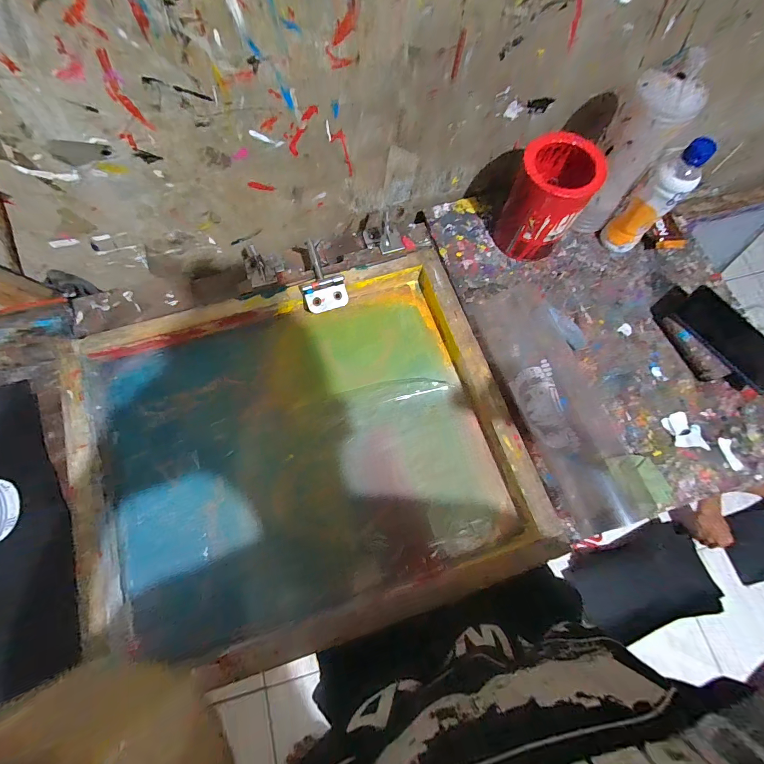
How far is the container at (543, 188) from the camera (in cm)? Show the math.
Endpoints: (573, 133), (523, 261)
Actual size ~ 20.6 cm
Apparent size = sqrt((573 - 523)**2 + (261 - 133)**2) = 137 px
Focal length ~ 350 px
Distance = focal length * actual size / apparent size = 350 * 20.6 / 137 = 52.6 cm
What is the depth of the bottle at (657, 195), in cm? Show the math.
Endpoints: (603, 247), (715, 142)
Actual size ~ 22.5 cm
Apparent size = sqrt((715 - 603)**2 + (247 - 142)**2) = 154 px
Distance = focal length * actual size / apparent size = 350 * 22.5 / 154 = 51.1 cm
